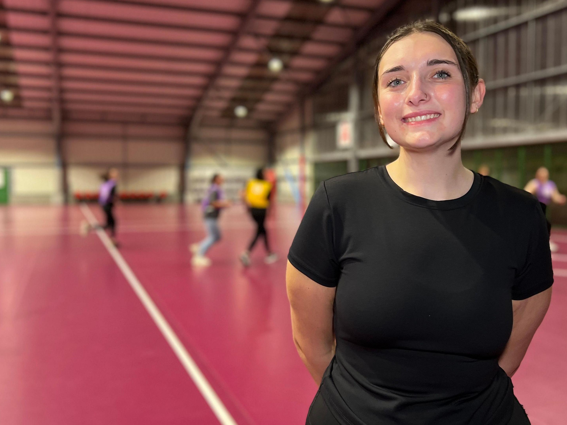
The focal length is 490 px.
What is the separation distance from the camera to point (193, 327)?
5.38 meters

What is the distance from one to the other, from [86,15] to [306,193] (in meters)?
16.3

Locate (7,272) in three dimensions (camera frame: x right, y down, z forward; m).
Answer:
(-4.82, 1.05, 8.72)

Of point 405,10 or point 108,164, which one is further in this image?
point 108,164

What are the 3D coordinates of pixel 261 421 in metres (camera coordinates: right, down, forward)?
(-0.15, 1.39, 3.28)

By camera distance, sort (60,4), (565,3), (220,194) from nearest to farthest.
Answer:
(220,194), (565,3), (60,4)

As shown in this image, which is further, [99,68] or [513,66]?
[99,68]

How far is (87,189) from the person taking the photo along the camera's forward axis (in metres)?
34.6

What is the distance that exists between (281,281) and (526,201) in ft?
21.4

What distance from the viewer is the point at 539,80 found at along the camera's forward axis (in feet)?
53.2

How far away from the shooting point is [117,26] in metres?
21.9

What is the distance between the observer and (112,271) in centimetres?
882

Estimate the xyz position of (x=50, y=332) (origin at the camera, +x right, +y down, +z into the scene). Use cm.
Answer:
(-245, 126, 523)

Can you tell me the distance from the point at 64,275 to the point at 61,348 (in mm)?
4092

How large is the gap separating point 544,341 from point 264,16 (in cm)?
2066

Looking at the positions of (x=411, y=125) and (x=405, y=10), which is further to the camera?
(x=405, y=10)

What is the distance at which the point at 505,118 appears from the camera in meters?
17.8

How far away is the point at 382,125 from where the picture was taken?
1.50m

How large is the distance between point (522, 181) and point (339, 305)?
18.0 metres

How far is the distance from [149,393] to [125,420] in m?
0.40

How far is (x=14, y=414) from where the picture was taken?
3.42m

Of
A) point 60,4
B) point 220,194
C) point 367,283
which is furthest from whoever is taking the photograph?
point 60,4

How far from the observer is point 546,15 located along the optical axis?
52.2ft
